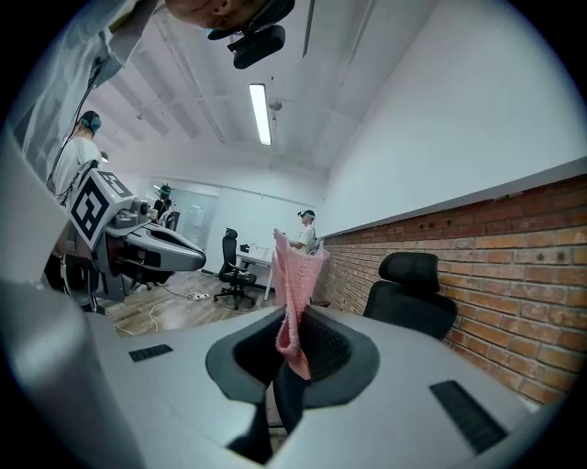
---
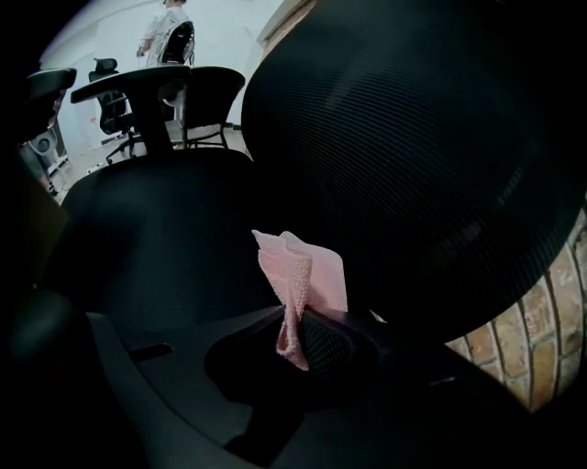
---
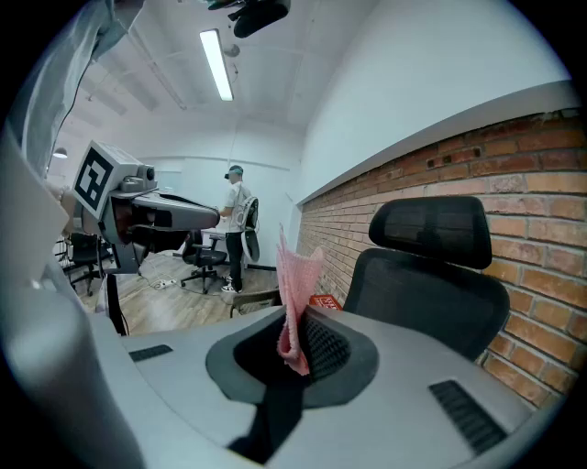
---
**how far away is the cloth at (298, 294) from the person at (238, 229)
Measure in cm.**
183 cm

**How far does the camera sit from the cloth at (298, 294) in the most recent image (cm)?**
10 cm

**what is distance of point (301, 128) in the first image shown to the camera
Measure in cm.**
235 cm

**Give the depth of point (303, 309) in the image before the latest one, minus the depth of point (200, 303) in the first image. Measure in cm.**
-155 cm

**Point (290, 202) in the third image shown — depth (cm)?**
284 cm

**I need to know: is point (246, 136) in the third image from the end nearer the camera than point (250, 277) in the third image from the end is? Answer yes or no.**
no

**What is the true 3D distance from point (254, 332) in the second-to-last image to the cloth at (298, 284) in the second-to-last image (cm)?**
5 cm

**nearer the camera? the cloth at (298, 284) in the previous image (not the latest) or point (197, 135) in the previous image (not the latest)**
the cloth at (298, 284) in the previous image (not the latest)

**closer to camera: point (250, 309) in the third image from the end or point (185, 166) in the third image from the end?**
point (250, 309) in the third image from the end

